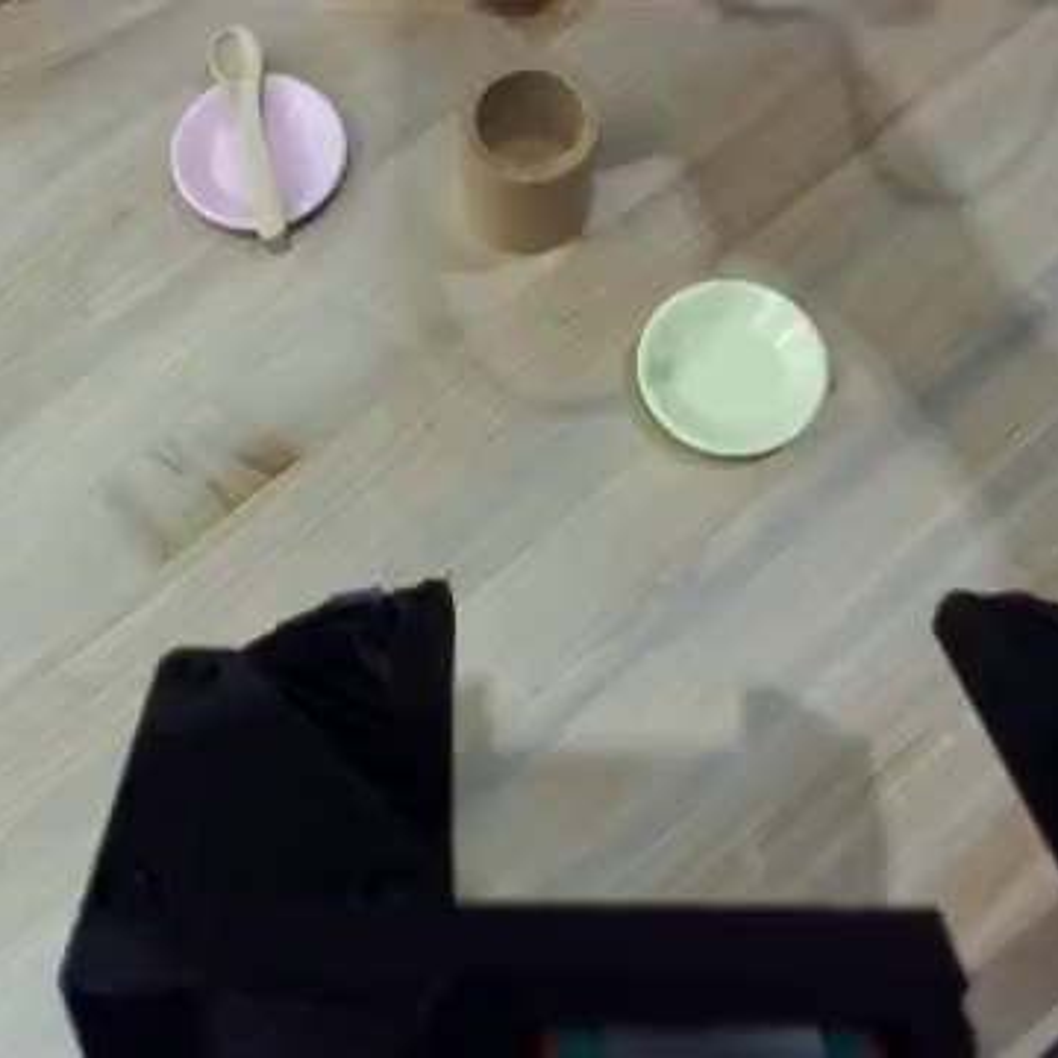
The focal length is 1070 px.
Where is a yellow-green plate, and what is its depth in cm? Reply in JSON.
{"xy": [730, 371], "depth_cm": 45.7}
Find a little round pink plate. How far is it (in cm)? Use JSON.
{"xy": [295, 148], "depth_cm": 48.8}
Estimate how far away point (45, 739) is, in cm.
43.1
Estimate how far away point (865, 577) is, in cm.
43.7
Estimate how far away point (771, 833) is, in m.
0.414
